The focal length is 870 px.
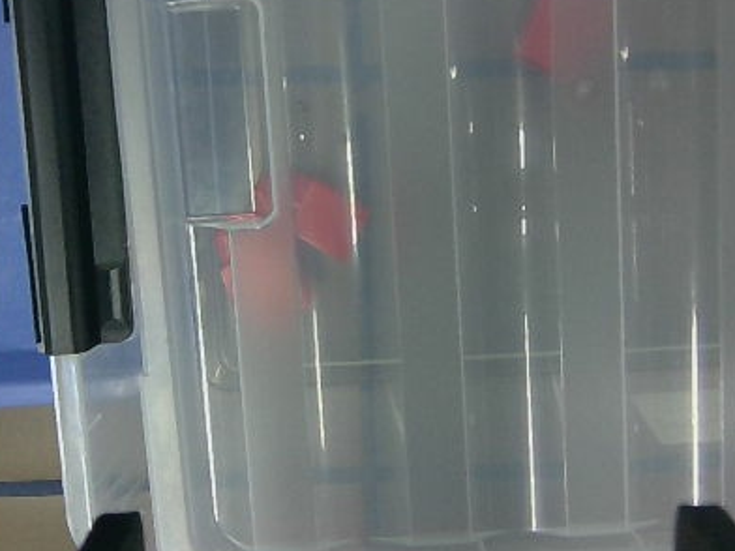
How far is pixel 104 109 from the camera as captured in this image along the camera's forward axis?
311 mm

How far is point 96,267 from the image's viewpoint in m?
0.320

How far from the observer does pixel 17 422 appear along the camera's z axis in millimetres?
508

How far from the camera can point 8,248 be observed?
1.594ft

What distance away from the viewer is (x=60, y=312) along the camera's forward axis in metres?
0.313

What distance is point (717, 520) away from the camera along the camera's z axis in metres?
0.138

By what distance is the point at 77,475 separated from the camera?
0.327 m

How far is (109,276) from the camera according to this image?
32.2 centimetres
